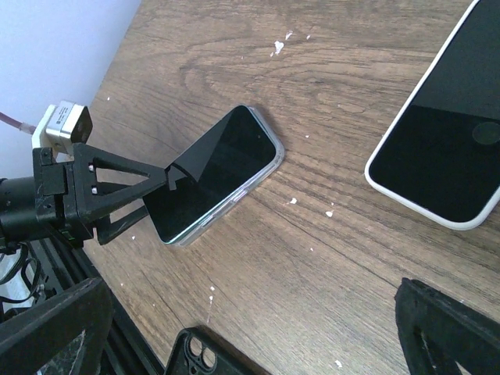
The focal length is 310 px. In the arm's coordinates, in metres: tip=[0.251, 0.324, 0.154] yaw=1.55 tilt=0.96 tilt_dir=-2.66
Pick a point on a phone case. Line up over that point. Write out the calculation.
Phone case: at (471, 224)
Spot straight below the gripper: (370, 300)
Gap right in the picture ≈ 0.064 m
Gap up in the picture ≈ 0.039 m
Picture right, in the arm's axes = (cos(yaw), sin(yaw)) = (cos(1.55), sin(1.55)) = (0.021, 1.000)
Picture up, in the arm's axes = (-sin(yaw), cos(yaw)) = (-1.000, 0.021)
Move = gap right * picture right + gap up * picture up = 0.064 * (0.021, 1.000) + 0.039 * (-1.000, 0.021) = (-0.038, 0.065) m
New position = tip + move = (0.251, 0.324) + (-0.038, 0.065) = (0.213, 0.389) m
Length of the move = sqrt((-0.038)^2 + 0.065^2) = 0.075 m
Lined up already (within 0.02 m)? 0.075 >= 0.02, so no
